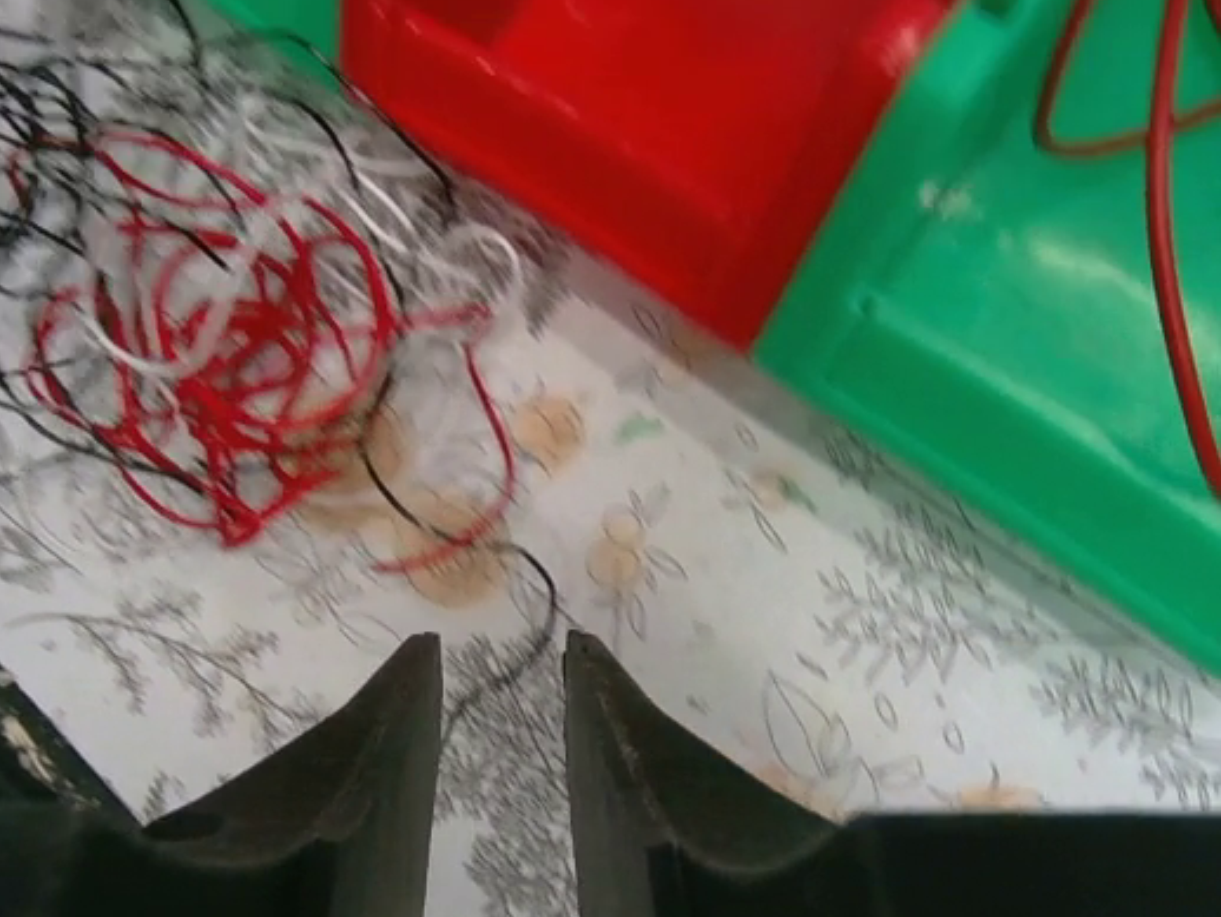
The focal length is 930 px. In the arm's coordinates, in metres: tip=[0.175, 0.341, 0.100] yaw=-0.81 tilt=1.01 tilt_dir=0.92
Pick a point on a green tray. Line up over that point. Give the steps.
Green tray: at (967, 309)
Spot straight below the gripper: (589, 655)
Error right in the picture ≈ 0.090 m
Error up in the picture ≈ 0.079 m
Picture right, in the arm's axes = (cos(yaw), sin(yaw)) = (cos(-0.81), sin(-0.81)) = (0.689, -0.724)
Picture up, in the arm's axes = (-sin(yaw), cos(yaw)) = (0.724, 0.689)
Move = error right × picture right + error up × picture up = 0.090 × (0.689, -0.724) + 0.079 × (0.724, 0.689) = (0.119, -0.011) m
New position = tip + move = (0.175, 0.341) + (0.119, -0.011) = (0.294, 0.330) m
Distance to move = √(0.119² + (-0.011)²) = 0.120 m
Lined up before the move (within 0.02 m)? 0.120 ≥ 0.02, so no
